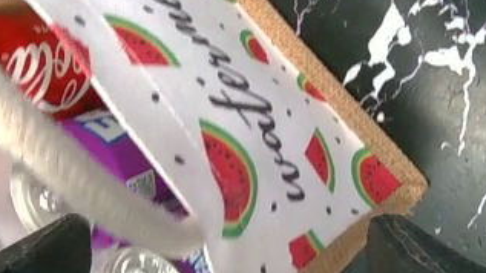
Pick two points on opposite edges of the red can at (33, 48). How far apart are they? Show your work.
Actual size: about 6.1 cm
Opposite edges: (1, 12), (88, 109)
Size in the image = sqrt((88 - 1)^2 + (109 - 12)^2) = 130 px
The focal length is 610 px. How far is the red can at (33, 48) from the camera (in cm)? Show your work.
Distance = focal length * actual size / size in the image = 610 * 6.1 / 130 = 28.6 cm
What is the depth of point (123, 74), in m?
0.21
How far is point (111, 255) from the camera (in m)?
0.27
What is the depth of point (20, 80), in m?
0.27
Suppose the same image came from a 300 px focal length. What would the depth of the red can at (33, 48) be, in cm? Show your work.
Distance = focal length * actual size / size in the image = 300 * 6.1 / 130 = 14.1 cm
